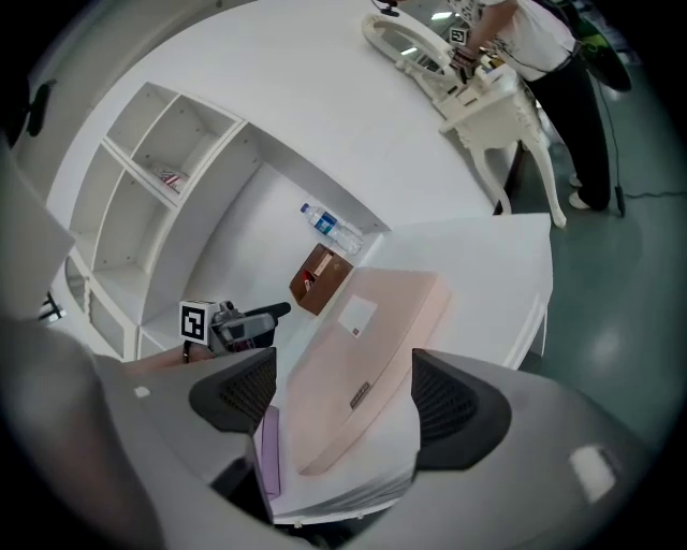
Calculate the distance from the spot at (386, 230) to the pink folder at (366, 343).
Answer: ~358 mm
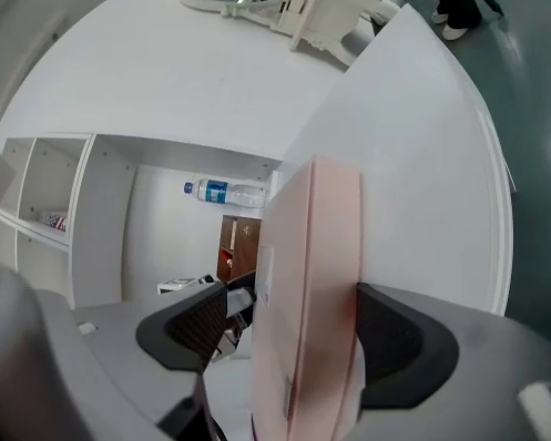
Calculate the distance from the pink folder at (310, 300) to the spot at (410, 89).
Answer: ~137 mm
